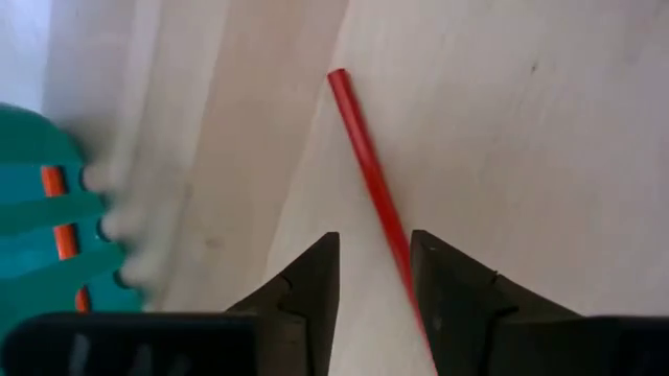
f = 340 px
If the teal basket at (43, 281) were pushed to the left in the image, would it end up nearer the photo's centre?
no
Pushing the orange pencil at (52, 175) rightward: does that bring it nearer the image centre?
yes
